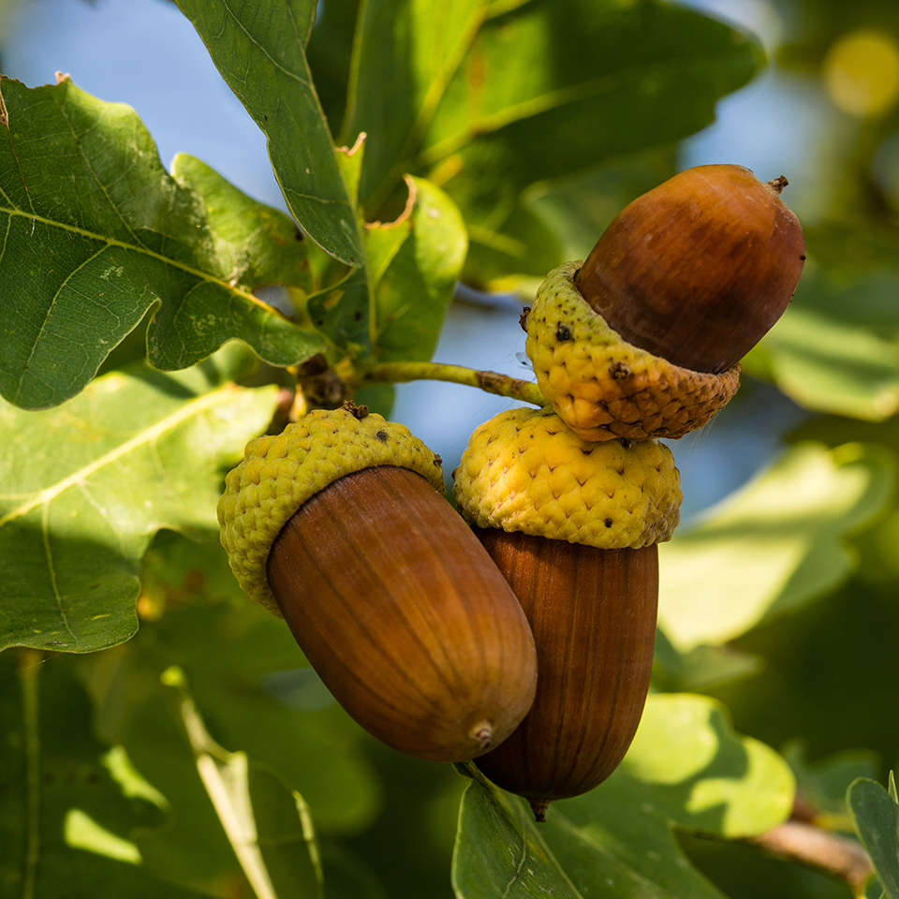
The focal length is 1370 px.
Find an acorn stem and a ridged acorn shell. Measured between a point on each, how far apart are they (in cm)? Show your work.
Acorn stem: at (455, 377), depth: about 11.8 cm
Ridged acorn shell: at (576, 660), depth: about 10.4 cm
Offset in the image plane: about 2.4 cm
Depth offset = 11.8 - 10.4 = 1.4 cm
Distance = sqrt(offset in the image plane^2 + depth offset^2) = sqrt(2.4^2 + 1.4^2) = 2.8 cm
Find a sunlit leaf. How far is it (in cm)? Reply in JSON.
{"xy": [417, 273], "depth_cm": 13.0}
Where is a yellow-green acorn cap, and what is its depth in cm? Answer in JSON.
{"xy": [567, 483], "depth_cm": 10.7}
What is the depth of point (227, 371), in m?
0.137
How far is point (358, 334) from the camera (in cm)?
12.7
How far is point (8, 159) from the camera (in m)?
0.108
